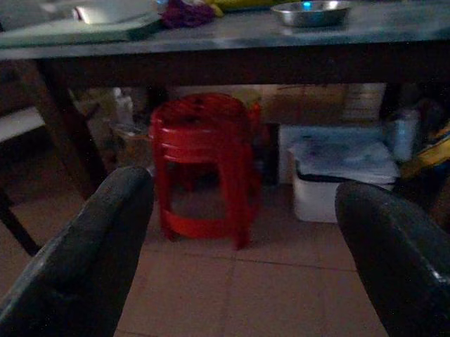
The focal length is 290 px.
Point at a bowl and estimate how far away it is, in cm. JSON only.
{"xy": [304, 13], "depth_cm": 50.8}
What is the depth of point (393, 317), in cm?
7.0
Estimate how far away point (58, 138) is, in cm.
74.5
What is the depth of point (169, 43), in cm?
52.6
